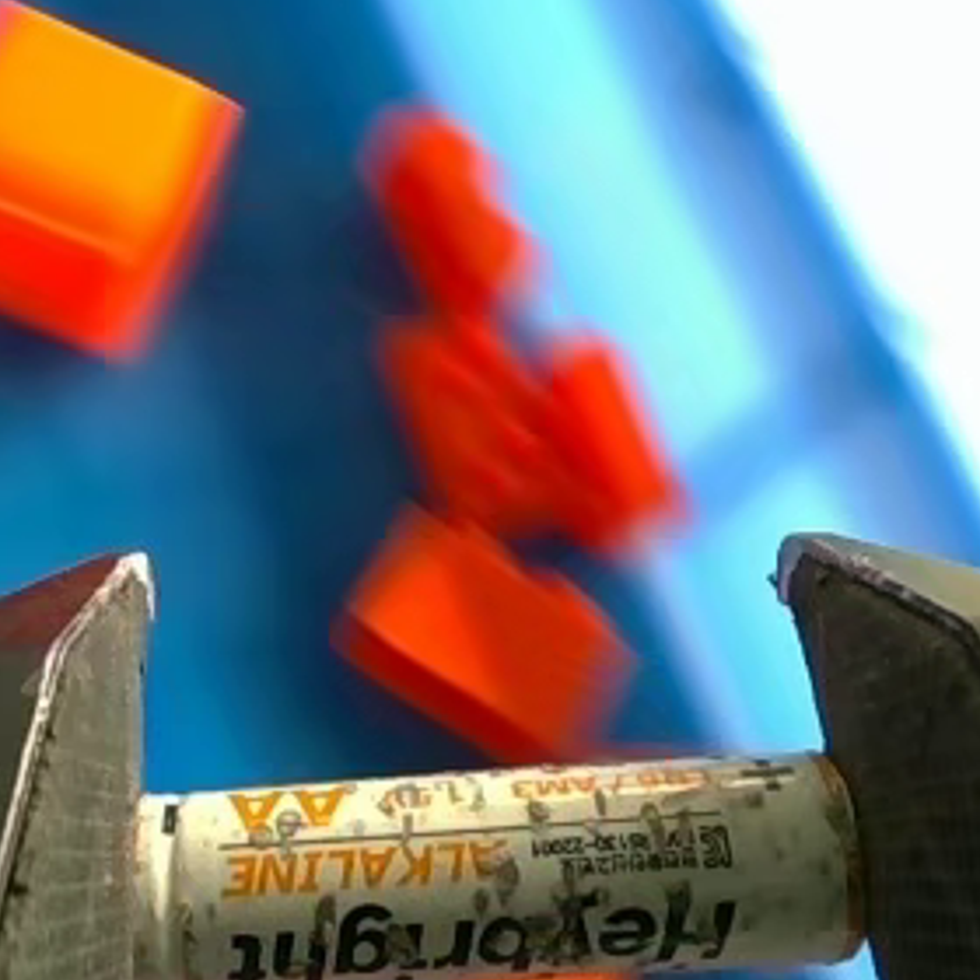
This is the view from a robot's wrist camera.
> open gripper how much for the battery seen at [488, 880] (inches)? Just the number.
0.5
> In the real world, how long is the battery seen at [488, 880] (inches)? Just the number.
1.9
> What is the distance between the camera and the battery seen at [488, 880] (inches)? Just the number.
3.6
